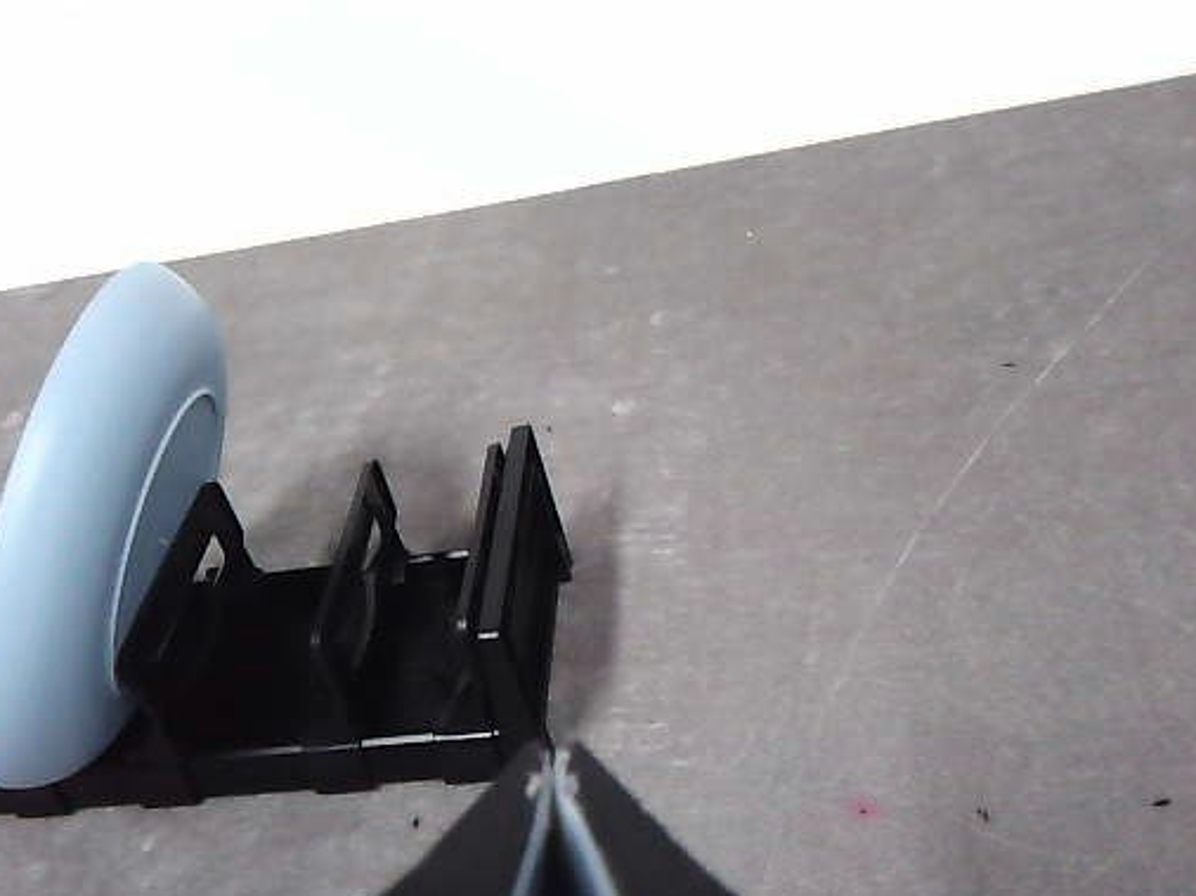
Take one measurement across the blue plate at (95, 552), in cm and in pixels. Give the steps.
Actual span ≈ 18.5 cm
Edge pixels: (0, 788), (182, 280)
Apparent span = √((182 − 0)² + (788 − 280)²) = 540 px
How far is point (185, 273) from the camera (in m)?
0.806
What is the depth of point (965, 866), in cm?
33.4
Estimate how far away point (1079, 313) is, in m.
0.526
